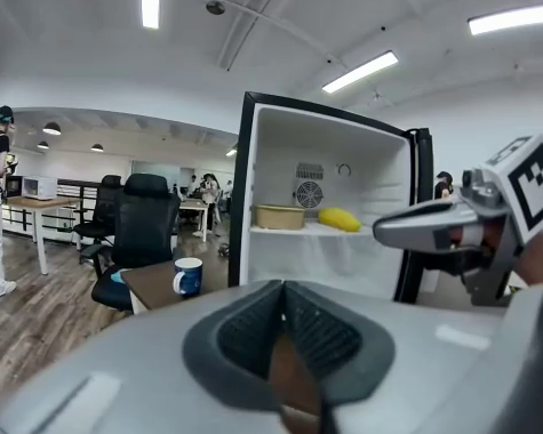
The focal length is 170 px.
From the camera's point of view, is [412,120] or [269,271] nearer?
[269,271]

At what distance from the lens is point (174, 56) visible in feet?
6.592

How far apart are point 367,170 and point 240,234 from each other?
44.8 cm

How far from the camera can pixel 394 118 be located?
2601 millimetres

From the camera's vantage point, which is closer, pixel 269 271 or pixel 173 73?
pixel 269 271

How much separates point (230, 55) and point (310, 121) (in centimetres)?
331.8

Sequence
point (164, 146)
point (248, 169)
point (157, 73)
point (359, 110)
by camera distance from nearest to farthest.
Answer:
point (248, 169), point (157, 73), point (359, 110), point (164, 146)

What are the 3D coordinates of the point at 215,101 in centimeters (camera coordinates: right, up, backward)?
(-104.1, 207.6, -263.0)

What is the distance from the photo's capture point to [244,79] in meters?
2.764

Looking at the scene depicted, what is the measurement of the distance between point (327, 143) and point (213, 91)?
10.515ft

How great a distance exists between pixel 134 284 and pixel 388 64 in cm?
292.4

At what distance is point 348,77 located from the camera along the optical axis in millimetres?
1812

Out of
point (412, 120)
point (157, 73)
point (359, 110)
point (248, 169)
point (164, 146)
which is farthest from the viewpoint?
point (164, 146)

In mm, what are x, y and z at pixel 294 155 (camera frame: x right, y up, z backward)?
(71, 190, -509)

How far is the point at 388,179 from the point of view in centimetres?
41.2

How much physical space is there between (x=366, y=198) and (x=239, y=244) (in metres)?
0.428

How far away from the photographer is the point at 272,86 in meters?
3.047

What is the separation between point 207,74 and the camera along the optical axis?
241.9 centimetres

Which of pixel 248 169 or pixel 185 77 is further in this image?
pixel 185 77

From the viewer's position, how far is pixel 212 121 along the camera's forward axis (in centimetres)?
268.4

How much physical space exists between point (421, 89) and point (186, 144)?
551.7cm

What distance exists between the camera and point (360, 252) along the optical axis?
1.727 feet

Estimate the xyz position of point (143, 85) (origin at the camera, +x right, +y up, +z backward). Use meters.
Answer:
(-2.129, 2.072, -1.953)
